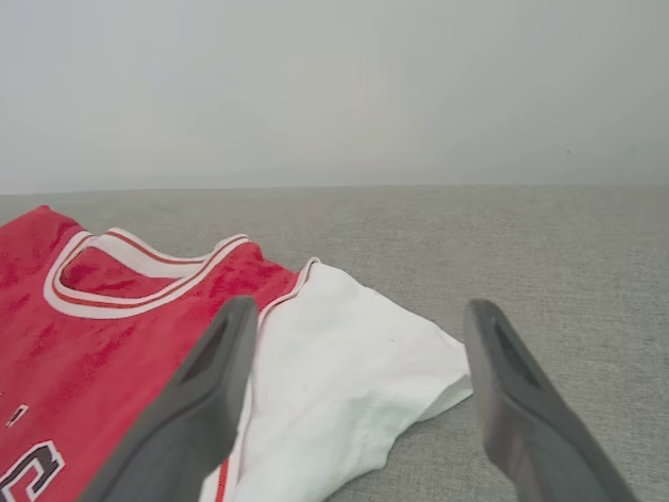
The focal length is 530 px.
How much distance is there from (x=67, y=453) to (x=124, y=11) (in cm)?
49.8

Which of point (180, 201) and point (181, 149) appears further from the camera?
point (181, 149)

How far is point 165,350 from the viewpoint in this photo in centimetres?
28.5

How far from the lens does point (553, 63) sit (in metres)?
0.488

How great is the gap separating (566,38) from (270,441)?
44.6cm

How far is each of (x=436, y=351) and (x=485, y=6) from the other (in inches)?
14.94

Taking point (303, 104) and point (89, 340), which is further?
point (303, 104)

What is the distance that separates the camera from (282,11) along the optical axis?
529 mm

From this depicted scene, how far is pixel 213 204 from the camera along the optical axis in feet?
1.482

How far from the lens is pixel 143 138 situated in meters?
0.665

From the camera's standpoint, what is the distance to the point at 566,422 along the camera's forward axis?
0.245ft

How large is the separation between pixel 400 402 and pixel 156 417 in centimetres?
14.5

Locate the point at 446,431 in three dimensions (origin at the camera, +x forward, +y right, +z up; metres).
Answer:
(0.225, 0.047, -0.077)

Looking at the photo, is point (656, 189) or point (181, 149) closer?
point (656, 189)

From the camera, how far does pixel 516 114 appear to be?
1.726 ft

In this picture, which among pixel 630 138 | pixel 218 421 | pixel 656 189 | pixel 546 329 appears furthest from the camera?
pixel 630 138

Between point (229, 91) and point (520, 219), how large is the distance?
15.30 inches

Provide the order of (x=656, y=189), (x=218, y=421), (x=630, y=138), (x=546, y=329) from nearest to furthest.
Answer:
(x=218, y=421)
(x=546, y=329)
(x=656, y=189)
(x=630, y=138)

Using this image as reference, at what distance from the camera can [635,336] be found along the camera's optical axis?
248 millimetres

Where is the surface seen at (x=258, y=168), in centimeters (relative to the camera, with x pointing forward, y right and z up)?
(64.8, -9.4, 10.2)

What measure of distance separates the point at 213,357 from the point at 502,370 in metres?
0.050

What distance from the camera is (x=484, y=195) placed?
15.19 inches

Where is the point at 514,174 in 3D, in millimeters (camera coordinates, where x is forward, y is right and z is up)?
(563, 196, 83)
